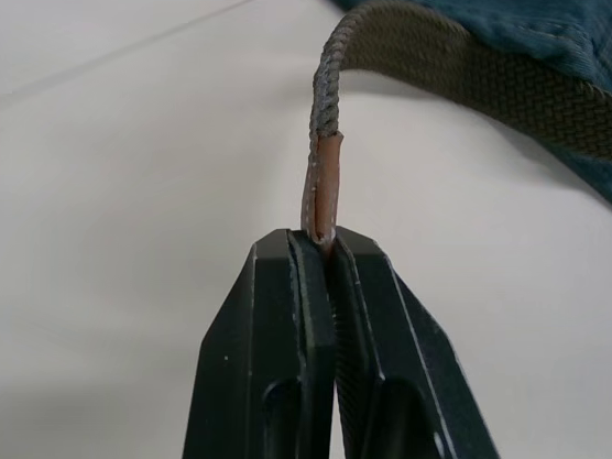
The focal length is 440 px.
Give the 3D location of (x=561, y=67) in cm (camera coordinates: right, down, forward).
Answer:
(11.5, -7.2, 19.4)

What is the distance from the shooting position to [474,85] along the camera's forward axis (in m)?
0.21

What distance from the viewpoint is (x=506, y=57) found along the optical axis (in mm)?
199

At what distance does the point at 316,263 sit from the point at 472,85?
0.17m

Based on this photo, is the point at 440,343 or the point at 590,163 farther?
the point at 590,163

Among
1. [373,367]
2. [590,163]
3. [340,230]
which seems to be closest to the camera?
[373,367]

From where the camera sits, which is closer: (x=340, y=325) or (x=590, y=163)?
(x=340, y=325)

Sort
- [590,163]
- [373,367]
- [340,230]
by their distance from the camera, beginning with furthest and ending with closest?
[590,163], [340,230], [373,367]

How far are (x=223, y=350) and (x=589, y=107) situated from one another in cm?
20.8

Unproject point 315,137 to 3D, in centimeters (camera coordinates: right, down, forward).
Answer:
(0.2, -1.9, 8.8)

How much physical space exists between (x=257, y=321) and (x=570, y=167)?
0.21 metres

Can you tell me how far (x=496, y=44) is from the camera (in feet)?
0.64

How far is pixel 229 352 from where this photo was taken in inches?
2.43

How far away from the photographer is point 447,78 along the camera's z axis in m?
0.20

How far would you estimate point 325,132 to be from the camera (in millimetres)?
87

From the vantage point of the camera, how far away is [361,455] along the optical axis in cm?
6.5

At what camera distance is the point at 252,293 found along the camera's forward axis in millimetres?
67

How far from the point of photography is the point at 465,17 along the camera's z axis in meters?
0.20

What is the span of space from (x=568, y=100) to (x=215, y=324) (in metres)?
0.20

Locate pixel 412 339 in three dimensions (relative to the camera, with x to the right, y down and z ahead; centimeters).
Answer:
(1.5, 1.6, 6.3)
